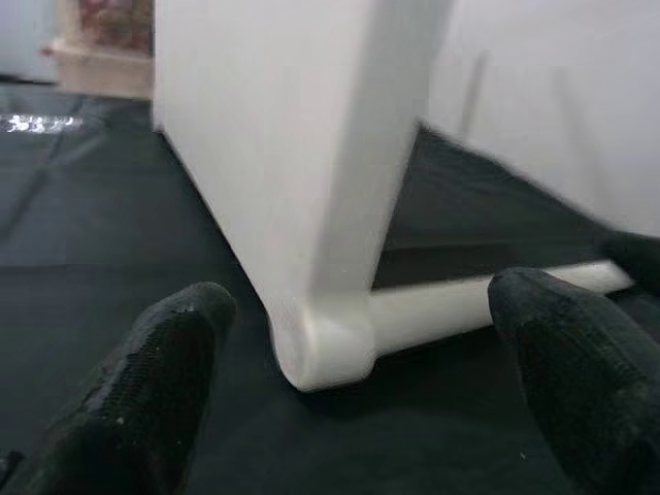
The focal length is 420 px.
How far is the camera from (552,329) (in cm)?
7.5

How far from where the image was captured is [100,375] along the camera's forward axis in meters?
0.064

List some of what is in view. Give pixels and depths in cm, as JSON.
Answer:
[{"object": "corner joint", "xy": [325, 345], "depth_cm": 22.1}]

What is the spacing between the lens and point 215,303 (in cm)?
9.1

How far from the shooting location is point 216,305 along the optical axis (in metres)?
0.090

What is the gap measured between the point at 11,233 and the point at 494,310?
34.0cm

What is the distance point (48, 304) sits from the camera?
250mm

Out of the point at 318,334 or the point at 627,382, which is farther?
the point at 318,334

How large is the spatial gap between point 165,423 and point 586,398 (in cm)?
6.7

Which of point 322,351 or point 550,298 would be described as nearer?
point 550,298

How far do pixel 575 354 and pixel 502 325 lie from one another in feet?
0.080

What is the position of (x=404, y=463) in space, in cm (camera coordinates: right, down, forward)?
(3.7, 11.2, 21.3)

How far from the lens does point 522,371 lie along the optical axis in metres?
0.085

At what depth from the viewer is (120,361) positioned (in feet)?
0.220

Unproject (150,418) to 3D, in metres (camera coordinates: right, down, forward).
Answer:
(-0.028, 0.026, 0.063)

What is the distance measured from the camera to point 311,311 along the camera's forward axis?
224mm

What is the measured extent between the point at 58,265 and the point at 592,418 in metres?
0.315

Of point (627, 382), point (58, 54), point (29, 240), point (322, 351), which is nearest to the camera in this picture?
point (627, 382)
